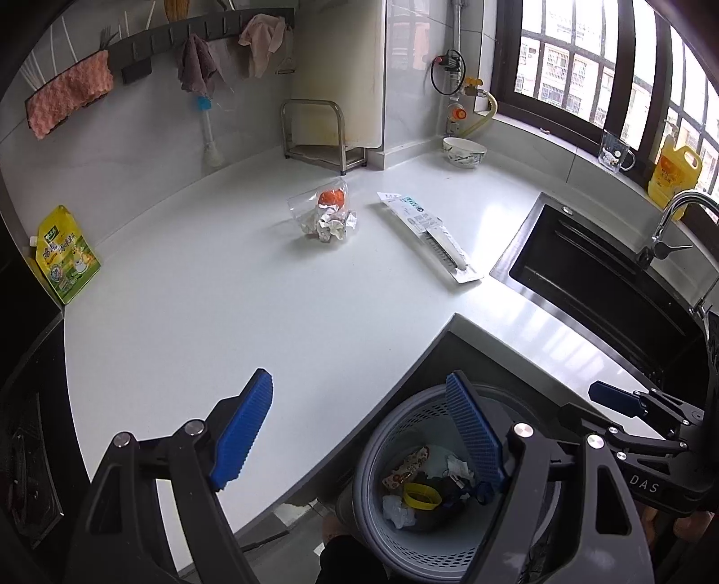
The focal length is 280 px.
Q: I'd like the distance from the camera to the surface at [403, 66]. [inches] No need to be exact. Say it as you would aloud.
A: seventeen inches
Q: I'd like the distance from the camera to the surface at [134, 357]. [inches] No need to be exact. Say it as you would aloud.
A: ten inches
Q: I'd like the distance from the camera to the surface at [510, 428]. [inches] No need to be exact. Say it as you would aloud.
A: three inches
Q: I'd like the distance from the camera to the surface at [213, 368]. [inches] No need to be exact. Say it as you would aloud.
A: ten inches
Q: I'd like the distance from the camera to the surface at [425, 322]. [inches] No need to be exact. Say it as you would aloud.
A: twelve inches
